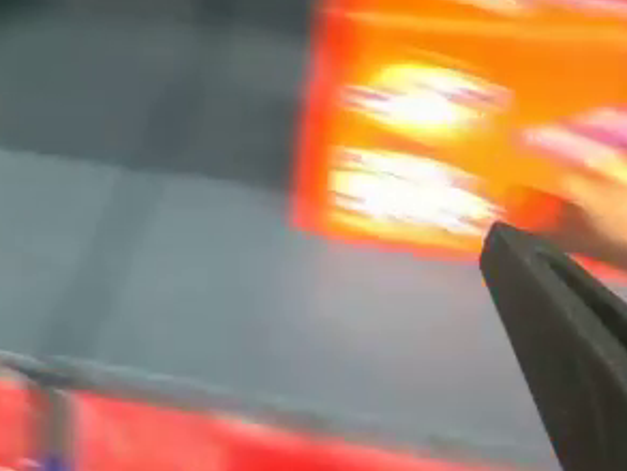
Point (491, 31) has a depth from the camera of 25.7 cm.
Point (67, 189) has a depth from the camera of 31.4 cm.
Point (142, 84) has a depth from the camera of 38.7 cm.
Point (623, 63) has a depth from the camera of 26.3 cm.
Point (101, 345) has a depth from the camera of 24.9 cm.
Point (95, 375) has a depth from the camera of 24.0 cm.
